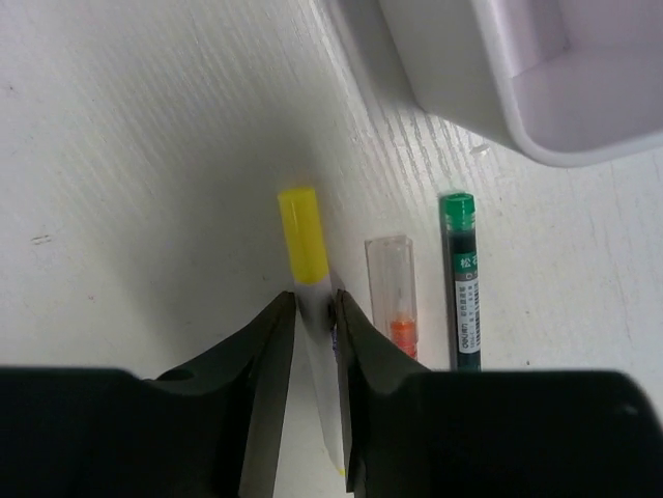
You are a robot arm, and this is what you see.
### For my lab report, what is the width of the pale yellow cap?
1 centimetre

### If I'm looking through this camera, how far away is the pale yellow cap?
13 centimetres

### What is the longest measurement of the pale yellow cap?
3 centimetres

